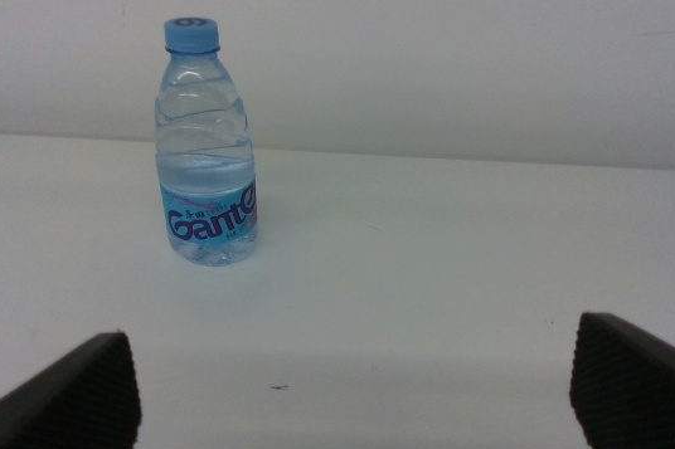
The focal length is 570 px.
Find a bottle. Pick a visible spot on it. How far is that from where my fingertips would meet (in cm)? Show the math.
Where the fingertips would meet: at (361, 382), depth ≈ 11.9 cm
Bottle: at (204, 155), depth ≈ 36.8 cm
Ahead = object depth - fingertip depth = 36.8 - 11.9 = 24.9 cm
Right of the fingertips ≈ -8.6 cm
Down from the fingertips ≈ -8.0 cm
Total distance = √(ahead² + right² + down²) = √(24.9² + (-8.6)² + (-8.0)²) = 27.5 cm
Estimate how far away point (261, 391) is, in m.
0.319
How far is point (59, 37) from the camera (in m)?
0.586
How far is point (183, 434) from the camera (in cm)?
29.4
